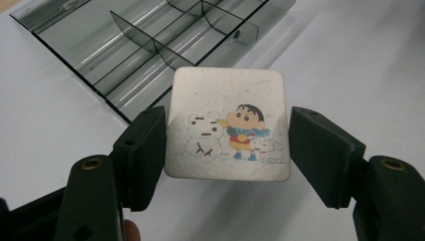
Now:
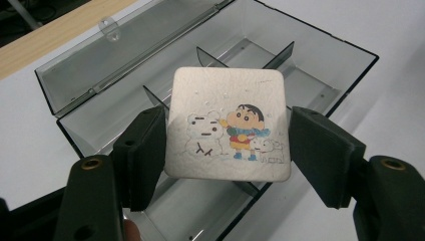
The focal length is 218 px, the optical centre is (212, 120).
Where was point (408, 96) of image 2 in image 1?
[343, 10]
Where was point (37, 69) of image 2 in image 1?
[12, 13]
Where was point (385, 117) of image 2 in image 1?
[322, 27]
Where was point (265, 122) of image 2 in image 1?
moved
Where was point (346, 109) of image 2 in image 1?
[290, 24]
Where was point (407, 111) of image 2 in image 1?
[341, 21]
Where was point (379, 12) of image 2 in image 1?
out of view
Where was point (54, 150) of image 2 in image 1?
[36, 75]
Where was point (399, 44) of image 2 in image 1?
out of view
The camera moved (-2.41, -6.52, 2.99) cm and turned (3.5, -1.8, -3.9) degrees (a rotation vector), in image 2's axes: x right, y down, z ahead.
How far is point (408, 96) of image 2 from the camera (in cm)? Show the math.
Match in image 1: (343, 10)
Lens distortion: small
With the camera's turn undone = (343, 10) rotated by (-3.5, 1.8, 3.9) degrees = (355, 33)
Disparity in y = 33 - 96 = -63 px
Pixels from centre = 33 - 120 = -87 px
Depth = (focal length · move down - pixels from centre · move ahead) / disparity = (218 · (-6.52) - (-87) · 2.99) / (-63) = (-1421.36 - (-260.13)) / (-63) = -1161.23 / (-63) = 18.4 cm
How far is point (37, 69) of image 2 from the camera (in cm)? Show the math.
Match in image 1: (12, 13)
Lens distortion: small
With the camera's turn undone = (12, 13) rotated by (-3.5, 1.8, 3.9) degrees = (36, 19)
Disparity in y = 19 - 69 = -50 px
Pixels from centre = 19 - 120 = -101 px
Depth = (focal length · move down - pixels from centre · move ahead) / disparity = (218 · (-6.52) - (-101) · 2.99) / (-50) = (-1421.36 - (-301.99)) / (-50) = -1119.37 / (-50) = 22.4 cm
